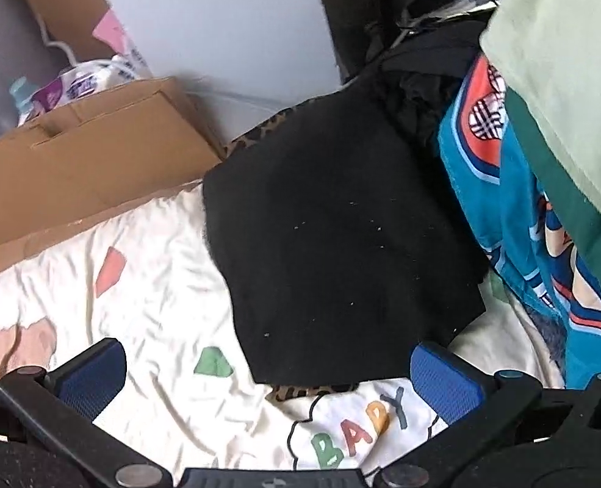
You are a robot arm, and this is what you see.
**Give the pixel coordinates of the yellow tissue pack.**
no yellow tissue pack in view

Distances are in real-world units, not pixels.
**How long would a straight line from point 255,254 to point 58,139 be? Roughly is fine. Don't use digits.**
thirty-two centimetres

